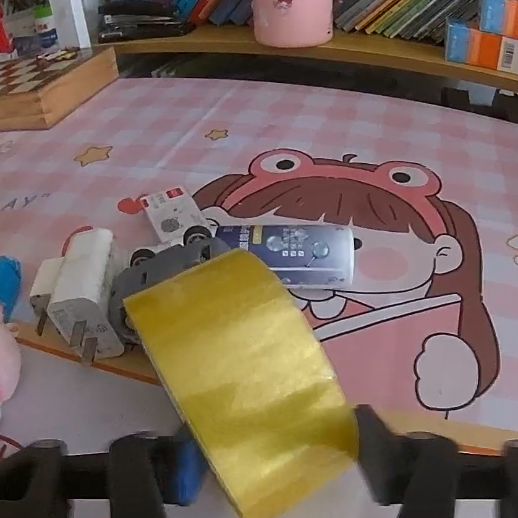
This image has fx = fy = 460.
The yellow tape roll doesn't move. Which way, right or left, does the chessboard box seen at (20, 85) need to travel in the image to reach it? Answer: right
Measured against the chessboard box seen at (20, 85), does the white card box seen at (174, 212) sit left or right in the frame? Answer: right
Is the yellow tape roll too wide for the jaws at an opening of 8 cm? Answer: nope
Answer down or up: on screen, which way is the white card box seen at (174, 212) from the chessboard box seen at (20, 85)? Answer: down
